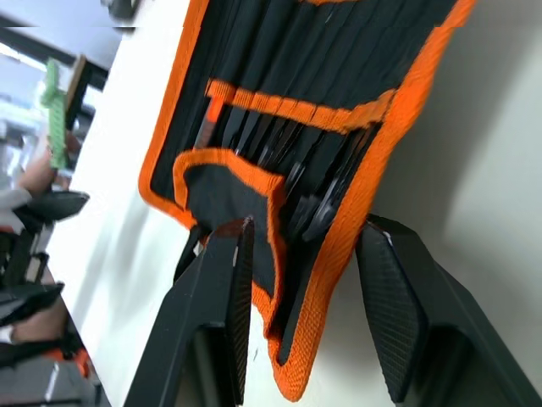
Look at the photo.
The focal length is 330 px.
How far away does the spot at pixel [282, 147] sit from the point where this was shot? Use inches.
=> Approximately 5.4 inches
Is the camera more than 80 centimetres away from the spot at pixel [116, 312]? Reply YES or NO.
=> NO
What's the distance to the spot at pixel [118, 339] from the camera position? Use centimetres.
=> Approximately 29.1 centimetres
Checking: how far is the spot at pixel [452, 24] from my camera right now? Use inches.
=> Approximately 3.2 inches
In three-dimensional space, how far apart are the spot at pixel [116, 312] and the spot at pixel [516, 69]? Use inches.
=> Approximately 13.2 inches
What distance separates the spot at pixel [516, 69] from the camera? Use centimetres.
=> Approximately 10.0 centimetres
